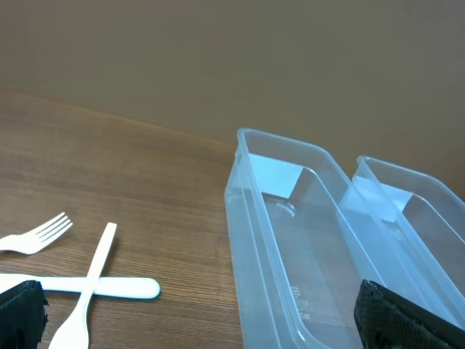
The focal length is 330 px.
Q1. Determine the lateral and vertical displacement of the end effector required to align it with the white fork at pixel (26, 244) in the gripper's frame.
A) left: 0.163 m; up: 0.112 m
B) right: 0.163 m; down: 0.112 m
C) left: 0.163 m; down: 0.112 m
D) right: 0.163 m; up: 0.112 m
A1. C) left: 0.163 m; down: 0.112 m

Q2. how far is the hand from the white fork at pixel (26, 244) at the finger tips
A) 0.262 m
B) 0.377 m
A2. A) 0.262 m

